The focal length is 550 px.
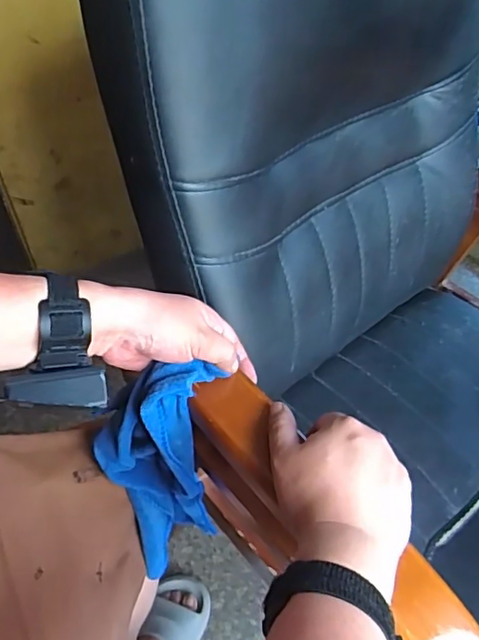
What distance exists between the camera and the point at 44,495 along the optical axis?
485 millimetres

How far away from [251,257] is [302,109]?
0.145m

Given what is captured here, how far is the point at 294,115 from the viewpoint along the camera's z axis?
498mm

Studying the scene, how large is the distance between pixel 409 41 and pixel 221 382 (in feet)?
1.309

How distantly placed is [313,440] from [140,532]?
0.891 feet

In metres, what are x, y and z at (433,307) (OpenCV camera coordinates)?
(0.311, -0.020, 0.868)

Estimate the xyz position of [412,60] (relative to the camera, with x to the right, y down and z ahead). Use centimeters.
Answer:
(18.7, -27.9, 57.8)

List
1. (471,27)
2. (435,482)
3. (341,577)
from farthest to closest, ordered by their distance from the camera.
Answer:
(435,482)
(471,27)
(341,577)

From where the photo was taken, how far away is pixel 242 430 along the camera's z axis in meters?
0.433

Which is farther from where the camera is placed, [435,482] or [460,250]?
[460,250]

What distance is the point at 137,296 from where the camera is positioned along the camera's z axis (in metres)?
0.422

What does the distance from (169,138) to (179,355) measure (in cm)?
16.6

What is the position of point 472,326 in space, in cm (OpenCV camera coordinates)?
(35.6, 0.9, 82.5)

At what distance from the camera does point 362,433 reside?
1.258ft

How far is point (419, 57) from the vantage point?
580mm

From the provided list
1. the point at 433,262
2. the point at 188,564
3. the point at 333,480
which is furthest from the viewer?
the point at 188,564

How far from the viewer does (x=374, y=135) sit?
24.19 inches

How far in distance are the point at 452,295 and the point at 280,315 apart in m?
0.461

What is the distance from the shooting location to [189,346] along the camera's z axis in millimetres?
431

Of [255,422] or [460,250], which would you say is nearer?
[255,422]

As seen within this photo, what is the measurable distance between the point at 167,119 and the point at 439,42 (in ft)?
1.176

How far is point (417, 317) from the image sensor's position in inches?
33.51

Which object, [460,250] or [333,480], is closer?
[333,480]
